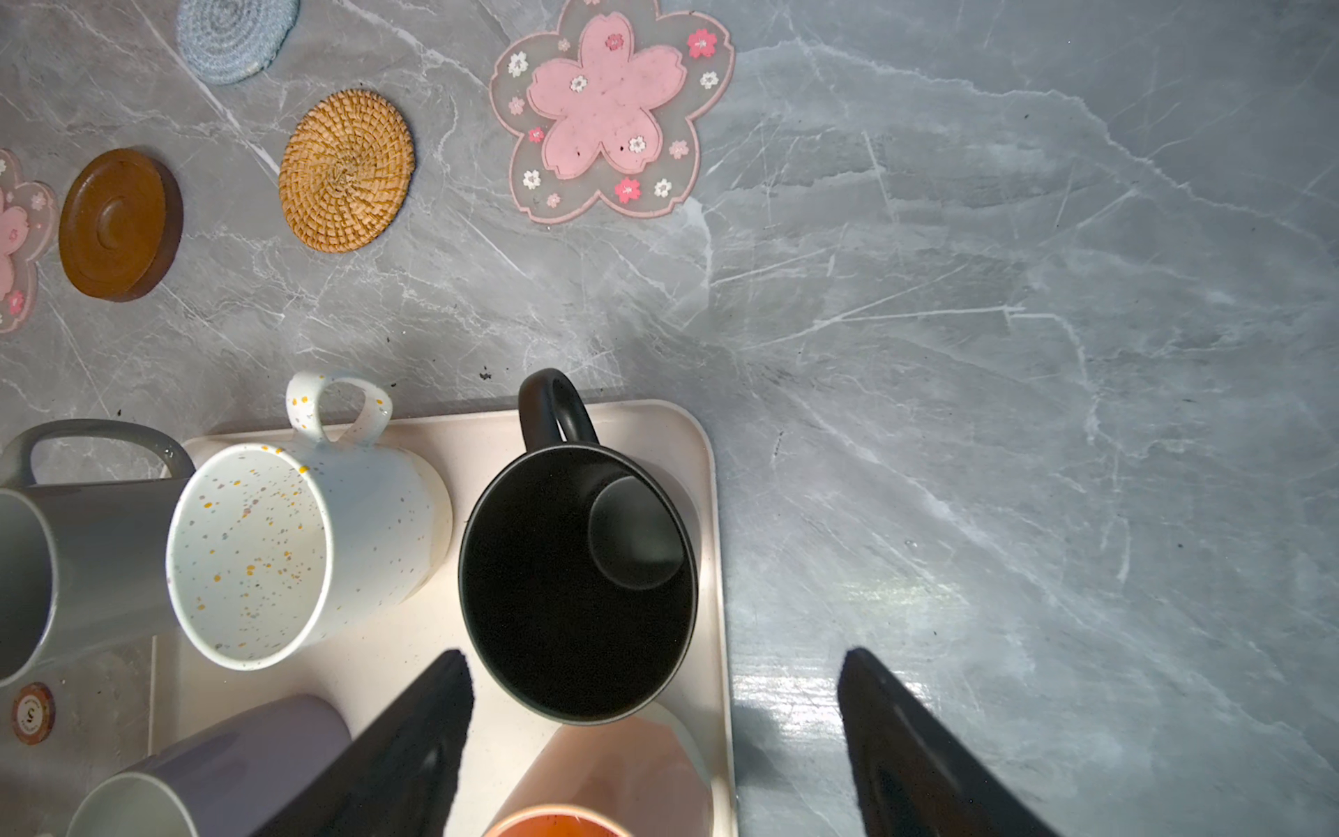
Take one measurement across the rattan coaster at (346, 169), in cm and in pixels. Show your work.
Physical span ~ 10.7 cm
Edge pixels: (320, 249), (372, 93)
Span in pixels = sqrt((372 - 320)**2 + (249 - 93)**2) = 164 px
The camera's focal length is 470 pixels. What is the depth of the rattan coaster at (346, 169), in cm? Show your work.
Depth = focal length * physical span / span in pixels = 470 * 10.7 / 164 = 30.7 cm
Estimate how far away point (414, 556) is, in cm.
24.1
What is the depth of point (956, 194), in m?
0.244
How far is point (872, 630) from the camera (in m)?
0.236
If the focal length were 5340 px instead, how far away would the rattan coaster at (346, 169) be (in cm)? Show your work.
Depth = focal length * physical span / span in pixels = 5340 * 10.7 / 164 = 348.4 cm
